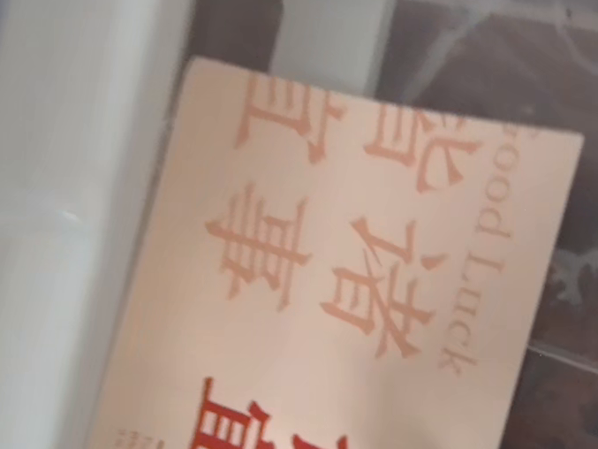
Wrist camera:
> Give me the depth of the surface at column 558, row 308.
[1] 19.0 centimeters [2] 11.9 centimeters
[2]
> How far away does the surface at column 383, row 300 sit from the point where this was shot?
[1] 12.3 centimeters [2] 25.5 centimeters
[1]
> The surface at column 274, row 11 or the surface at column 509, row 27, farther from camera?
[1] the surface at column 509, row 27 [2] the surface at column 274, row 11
[2]
